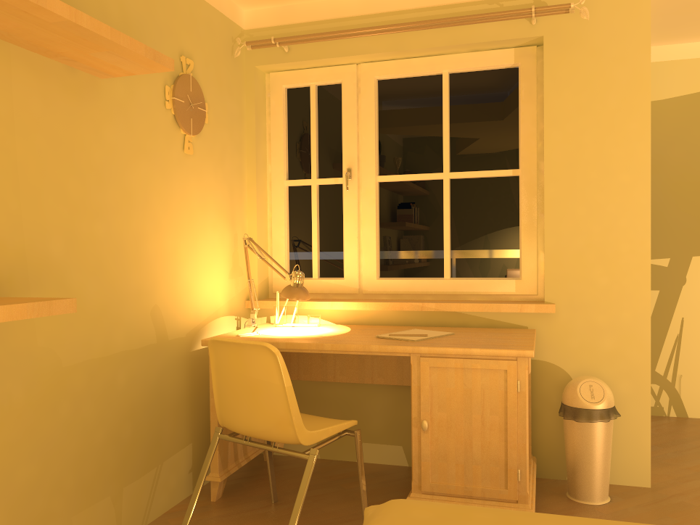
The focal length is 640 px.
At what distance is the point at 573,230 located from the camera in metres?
3.02

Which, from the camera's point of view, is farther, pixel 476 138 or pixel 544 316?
pixel 476 138

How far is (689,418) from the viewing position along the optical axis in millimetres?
4136

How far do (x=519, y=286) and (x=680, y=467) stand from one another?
1.21 meters

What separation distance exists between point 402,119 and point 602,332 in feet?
4.79

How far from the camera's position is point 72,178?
2.19 metres

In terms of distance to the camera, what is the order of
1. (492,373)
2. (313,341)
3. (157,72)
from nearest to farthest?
1. (157,72)
2. (492,373)
3. (313,341)

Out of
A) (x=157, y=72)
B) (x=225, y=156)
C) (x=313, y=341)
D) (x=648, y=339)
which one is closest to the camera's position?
(x=157, y=72)

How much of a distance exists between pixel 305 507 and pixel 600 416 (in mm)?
1309

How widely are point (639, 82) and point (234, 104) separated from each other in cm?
196

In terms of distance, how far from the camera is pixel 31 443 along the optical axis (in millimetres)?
2000

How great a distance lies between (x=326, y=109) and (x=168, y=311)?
4.76 feet

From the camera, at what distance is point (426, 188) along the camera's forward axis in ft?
11.0

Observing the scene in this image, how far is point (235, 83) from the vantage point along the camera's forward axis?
11.0 ft

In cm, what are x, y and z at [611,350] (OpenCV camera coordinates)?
(121, 41, 298)

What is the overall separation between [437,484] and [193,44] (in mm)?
2202

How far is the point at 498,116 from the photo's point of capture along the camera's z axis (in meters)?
3.26

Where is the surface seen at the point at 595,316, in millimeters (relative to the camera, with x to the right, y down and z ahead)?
(1140, 251, 2998)

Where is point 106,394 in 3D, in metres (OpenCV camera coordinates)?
(-0.89, 0.48, 2.35)

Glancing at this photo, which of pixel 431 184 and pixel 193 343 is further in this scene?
pixel 431 184

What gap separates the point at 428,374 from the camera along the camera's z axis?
8.29ft

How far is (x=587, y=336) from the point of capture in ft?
9.87
